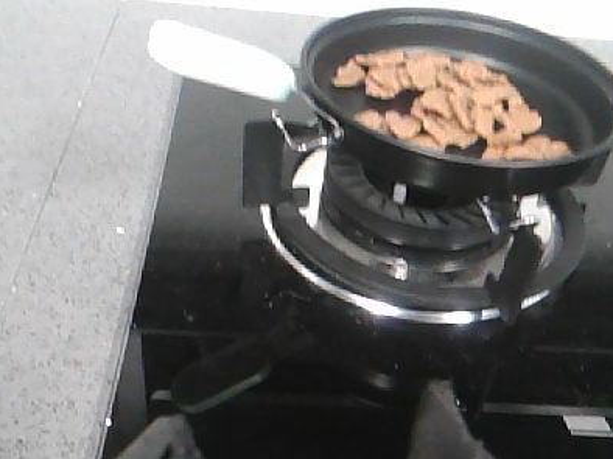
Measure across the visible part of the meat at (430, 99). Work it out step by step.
Real size ≈ 11.3 cm
Edges: (333, 79), (542, 123)
Size in pixels = √((542 − 333)² + (123 − 79)²) = 214 px
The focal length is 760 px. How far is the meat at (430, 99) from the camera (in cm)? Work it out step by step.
Distance from the camera = focal length × real size / size in pixels = 760 × 11.3 / 214 = 40.1 cm
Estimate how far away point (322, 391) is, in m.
0.34
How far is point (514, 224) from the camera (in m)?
0.34
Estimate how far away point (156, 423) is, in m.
0.11
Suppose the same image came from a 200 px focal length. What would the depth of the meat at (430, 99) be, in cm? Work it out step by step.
Distance from the camera = focal length × real size / size in pixels = 200 × 11.3 / 214 = 10.6 cm
